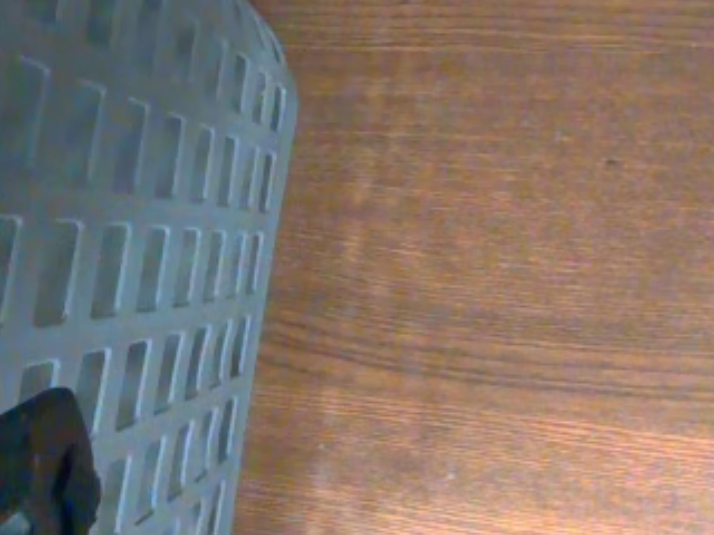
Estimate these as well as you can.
Which way is the grey perforated basket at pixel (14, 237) from the fingertips, left or right, and how far?
102 mm left.
if the hand moves 33 mm straight ahead, does it still fall short of the grey perforated basket
Yes.
